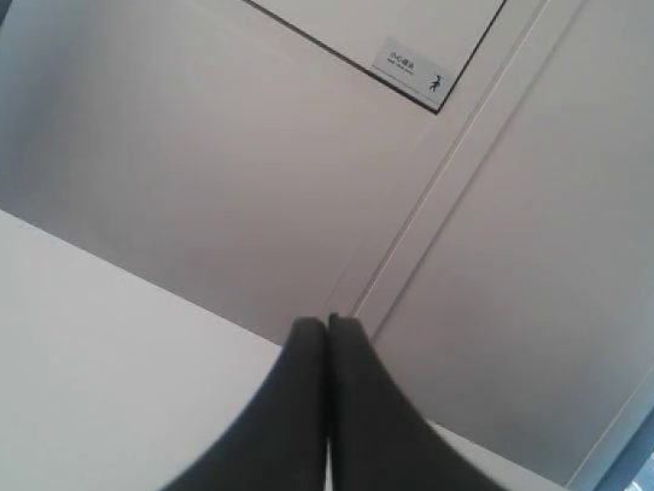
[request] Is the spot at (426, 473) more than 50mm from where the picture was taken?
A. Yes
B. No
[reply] A.
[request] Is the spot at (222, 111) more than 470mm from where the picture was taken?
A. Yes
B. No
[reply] A.
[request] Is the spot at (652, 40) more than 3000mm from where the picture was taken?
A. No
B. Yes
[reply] A.
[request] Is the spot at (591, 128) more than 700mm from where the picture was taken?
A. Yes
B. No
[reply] A.
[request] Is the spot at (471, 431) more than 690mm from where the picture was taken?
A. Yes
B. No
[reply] A.
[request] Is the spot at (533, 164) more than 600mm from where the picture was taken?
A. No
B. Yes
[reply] B.
